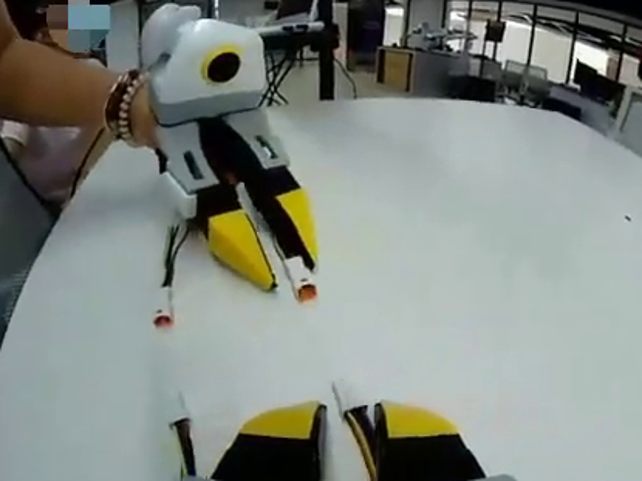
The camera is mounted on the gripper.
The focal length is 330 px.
I want to know how far the point at (172, 416) is from the camera. Give it in centimeters. Format: JSON
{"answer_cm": 11.8}
Distance of the point at (186, 387) from the lens? Give it in centimeters. Format: JSON
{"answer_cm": 13.1}
How far back from the lens is the point at (543, 446)? Give it in centimeters. Format: JSON
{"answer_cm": 9.5}
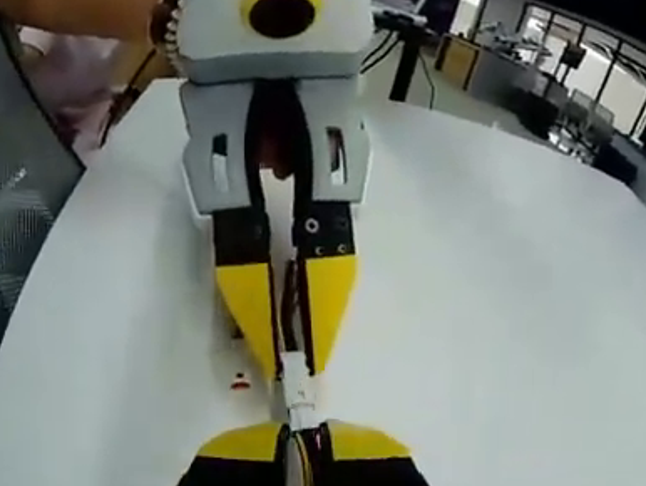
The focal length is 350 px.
I want to know how far the point at (270, 155) is from the camera. Give it in centimeters. Format: JSON
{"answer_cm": 17.1}
Distance of the point at (476, 468) from the lens? Give it in centimeters. Format: JSON
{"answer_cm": 14.7}
How far back from the lens is the point at (292, 171)? Give it in centimeters. Format: JSON
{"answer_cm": 17.7}
